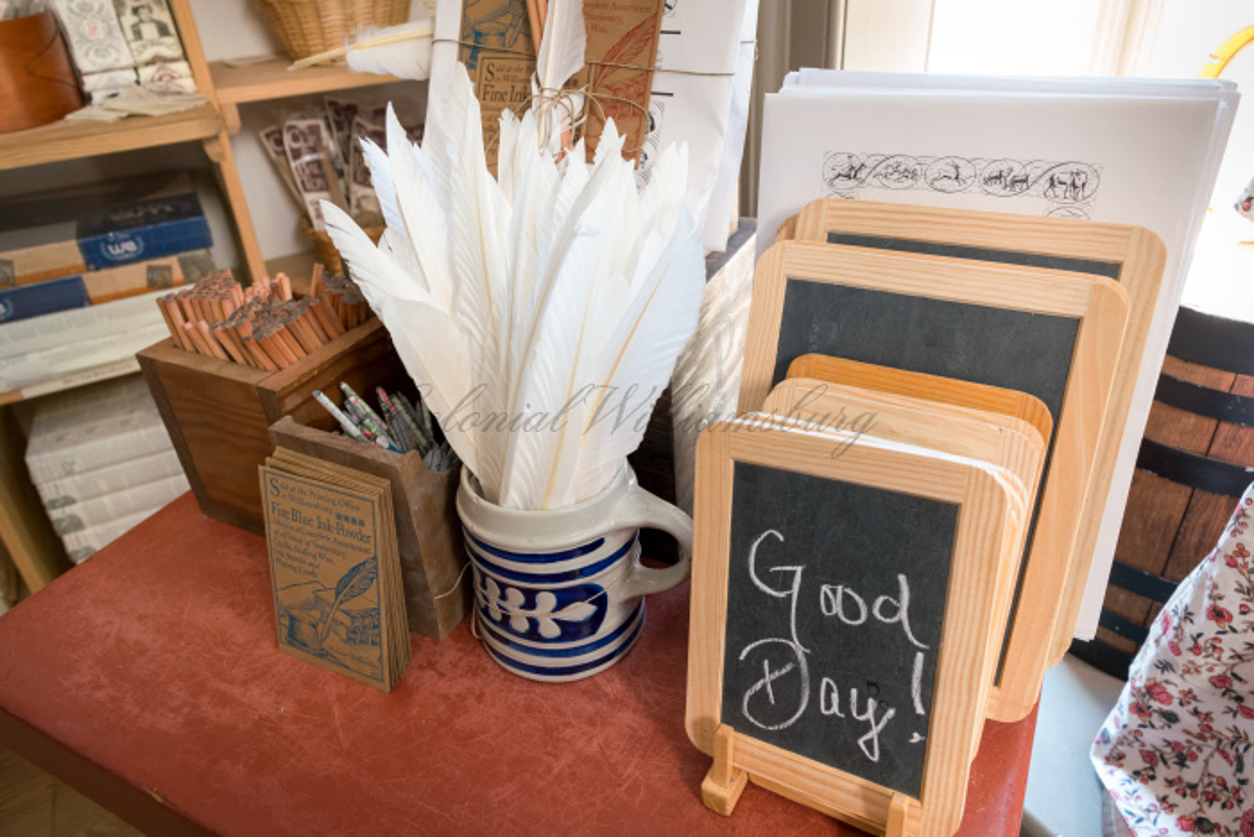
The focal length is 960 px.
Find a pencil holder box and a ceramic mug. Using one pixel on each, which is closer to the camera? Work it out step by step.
Pencil holder box: at (249, 409), depth ≈ 64.9 cm
Ceramic mug: at (566, 576), depth ≈ 54.4 cm
Comparison: 54.4 < 64.9
Closer to the camera: ceramic mug
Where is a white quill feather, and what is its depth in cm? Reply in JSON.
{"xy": [644, 353], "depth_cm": 52.0}
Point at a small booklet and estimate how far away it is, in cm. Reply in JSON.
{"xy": [335, 567], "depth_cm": 58.8}
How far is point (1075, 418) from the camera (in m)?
0.490
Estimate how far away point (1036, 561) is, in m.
0.510
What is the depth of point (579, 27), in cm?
70.6
